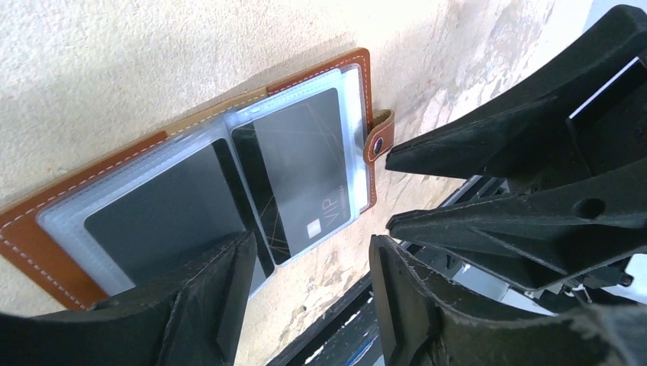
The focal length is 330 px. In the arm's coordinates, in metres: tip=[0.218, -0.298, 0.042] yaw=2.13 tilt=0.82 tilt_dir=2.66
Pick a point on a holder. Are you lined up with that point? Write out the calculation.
Holder: pixel (46, 229)
Going straight down, the gripper lands at: (280, 219)
Error right in the picture ≈ -0.085 m
Error up in the picture ≈ 0.031 m, after correcting for the viewing angle (in raw pixels, the point is below the landing spot)
Picture right, in the arm's axes = (cos(yaw), sin(yaw)) = (cos(2.13), sin(2.13)) = (-0.531, 0.848)
Picture up, in the arm's axes = (-sin(yaw), cos(yaw)) = (-0.848, -0.531)
Move = error right * picture right + error up * picture up = -0.085 * (-0.531, 0.848) + 0.031 * (-0.848, -0.531) = (0.019, -0.089) m
Goal = tip + move = (0.218, -0.298) + (0.019, -0.089) = (0.237, -0.387) m
Length of the move = sqrt(0.019^2 + (-0.089)^2) = 0.091 m
Lined up (within 0.02 m)? 0.091 >= 0.02, so no
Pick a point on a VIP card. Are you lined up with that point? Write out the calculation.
VIP card: pixel (301, 168)
Going straight down, the gripper lands at: (280, 219)
Error right in the picture ≈ 0.014 m
Error up in the picture ≈ 0.024 m
Picture right, in the arm's axes = (cos(yaw), sin(yaw)) = (cos(2.13), sin(2.13)) = (-0.531, 0.848)
Picture up, in the arm's axes = (-sin(yaw), cos(yaw)) = (-0.848, -0.531)
Move = error right * picture right + error up * picture up = 0.014 * (-0.531, 0.848) + 0.024 * (-0.848, -0.531) = (-0.028, -0.001) m
Goal = tip + move = (0.218, -0.298) + (-0.028, -0.001) = (0.190, -0.299) m
Length of the move = sqrt((-0.028)^2 + (-0.001)^2) = 0.028 m
Lined up (within 0.02 m)? 0.028 >= 0.02, so no
